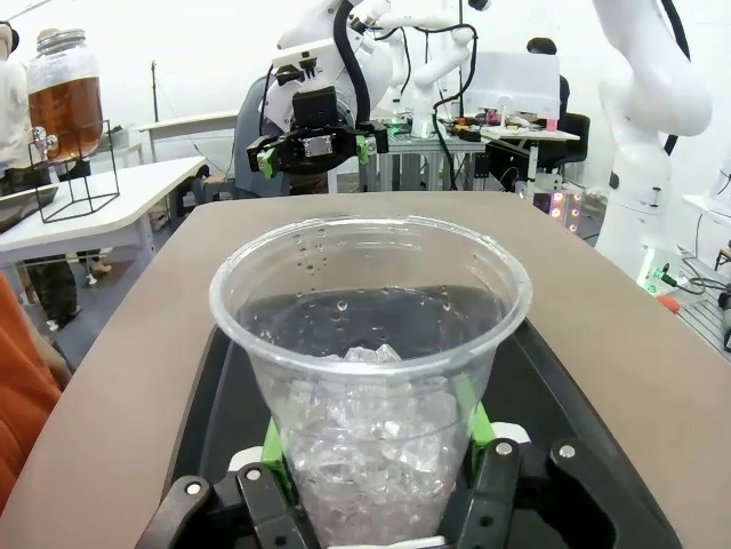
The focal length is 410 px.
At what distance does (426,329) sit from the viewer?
14.8 cm

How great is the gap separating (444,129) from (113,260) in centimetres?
243.4

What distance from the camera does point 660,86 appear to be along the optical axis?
1.455 ft

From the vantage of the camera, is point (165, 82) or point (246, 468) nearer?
point (246, 468)

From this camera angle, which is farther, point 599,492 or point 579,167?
point 579,167

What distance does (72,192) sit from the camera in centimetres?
79.0

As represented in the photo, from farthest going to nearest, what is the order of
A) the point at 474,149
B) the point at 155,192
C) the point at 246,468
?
the point at 474,149, the point at 155,192, the point at 246,468

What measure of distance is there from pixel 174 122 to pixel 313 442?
342.0 centimetres

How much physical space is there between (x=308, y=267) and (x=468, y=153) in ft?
7.773

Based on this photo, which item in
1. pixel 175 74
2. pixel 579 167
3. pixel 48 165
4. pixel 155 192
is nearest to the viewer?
pixel 48 165

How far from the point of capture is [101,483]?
19.7 cm

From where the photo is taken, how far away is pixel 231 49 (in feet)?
10.000

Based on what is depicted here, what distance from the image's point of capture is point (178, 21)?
9.115 feet

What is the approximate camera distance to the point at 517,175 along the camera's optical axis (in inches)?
100.01

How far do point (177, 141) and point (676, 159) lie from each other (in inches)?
164.63

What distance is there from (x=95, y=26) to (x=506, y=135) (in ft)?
12.236

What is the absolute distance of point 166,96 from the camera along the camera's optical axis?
314.6cm

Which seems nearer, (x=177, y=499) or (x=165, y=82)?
(x=177, y=499)

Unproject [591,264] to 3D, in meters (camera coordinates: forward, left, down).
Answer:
(0.472, -0.271, -0.040)

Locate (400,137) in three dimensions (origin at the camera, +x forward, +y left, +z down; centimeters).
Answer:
(228.8, -13.7, -93.1)

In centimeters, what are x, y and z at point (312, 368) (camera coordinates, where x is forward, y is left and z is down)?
(8.3, 1.3, 1.5)

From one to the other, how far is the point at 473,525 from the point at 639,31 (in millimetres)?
663

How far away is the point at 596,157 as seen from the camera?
325.0 centimetres
